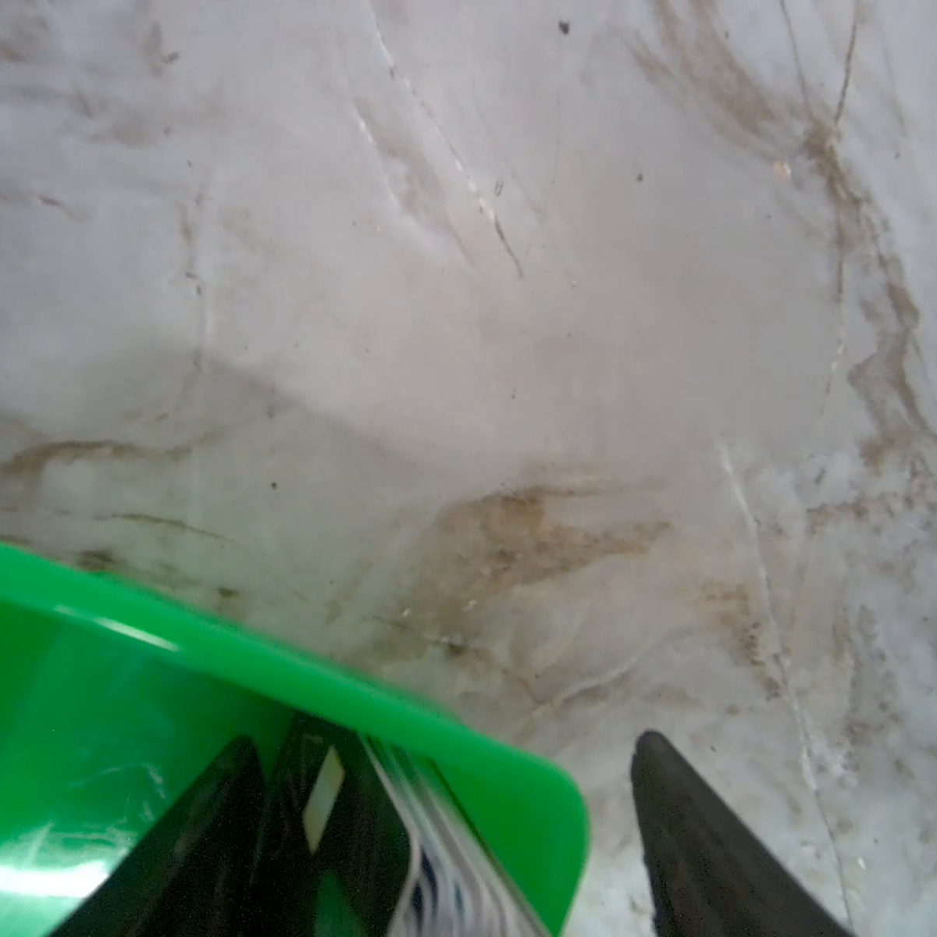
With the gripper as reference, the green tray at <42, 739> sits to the left.
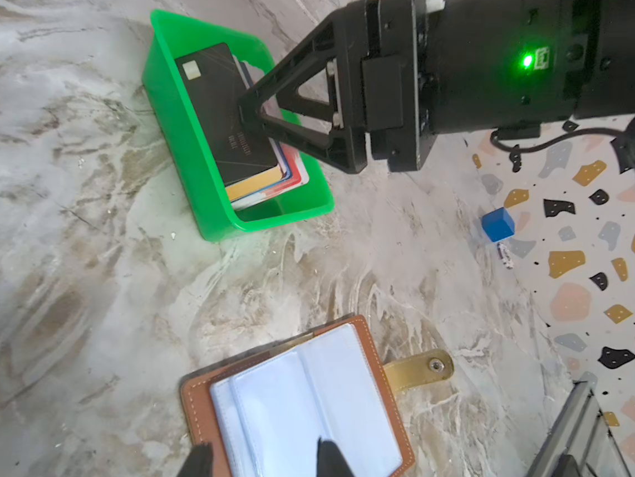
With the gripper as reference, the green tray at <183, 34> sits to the left.
